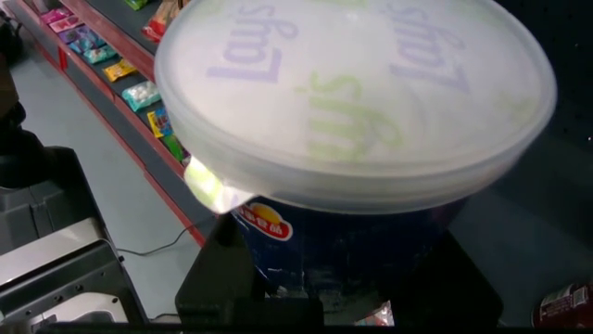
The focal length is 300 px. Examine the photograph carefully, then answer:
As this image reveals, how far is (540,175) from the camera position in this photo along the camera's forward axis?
0.364 meters

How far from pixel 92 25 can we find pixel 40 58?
1.890 metres

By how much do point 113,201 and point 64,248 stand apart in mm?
1082

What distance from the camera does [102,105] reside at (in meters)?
1.641

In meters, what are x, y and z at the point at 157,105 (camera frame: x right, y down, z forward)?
(-0.477, -0.217, 1.056)

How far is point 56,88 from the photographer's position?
1.868 meters

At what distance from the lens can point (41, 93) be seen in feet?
6.048

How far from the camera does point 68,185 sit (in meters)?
0.519

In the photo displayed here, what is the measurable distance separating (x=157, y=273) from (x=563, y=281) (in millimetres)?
1279

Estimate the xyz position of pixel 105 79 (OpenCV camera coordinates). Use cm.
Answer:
(-72.7, -34.1, 116.8)

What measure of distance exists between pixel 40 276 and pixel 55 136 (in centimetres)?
157.6

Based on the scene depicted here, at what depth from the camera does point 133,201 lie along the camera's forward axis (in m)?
1.402

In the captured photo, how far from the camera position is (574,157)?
38.4 centimetres

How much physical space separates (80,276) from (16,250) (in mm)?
100

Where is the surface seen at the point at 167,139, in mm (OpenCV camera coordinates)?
(-404, -90, 965)

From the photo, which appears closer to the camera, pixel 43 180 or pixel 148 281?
pixel 43 180

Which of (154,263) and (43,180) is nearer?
(43,180)

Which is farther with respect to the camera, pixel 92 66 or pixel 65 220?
pixel 92 66

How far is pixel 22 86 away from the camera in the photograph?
6.161ft

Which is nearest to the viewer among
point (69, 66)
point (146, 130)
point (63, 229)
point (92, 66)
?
point (63, 229)

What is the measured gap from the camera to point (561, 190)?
35.0cm

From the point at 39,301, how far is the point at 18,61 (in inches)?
93.00

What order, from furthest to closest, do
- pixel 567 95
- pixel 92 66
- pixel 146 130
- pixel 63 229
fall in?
1. pixel 92 66
2. pixel 146 130
3. pixel 63 229
4. pixel 567 95
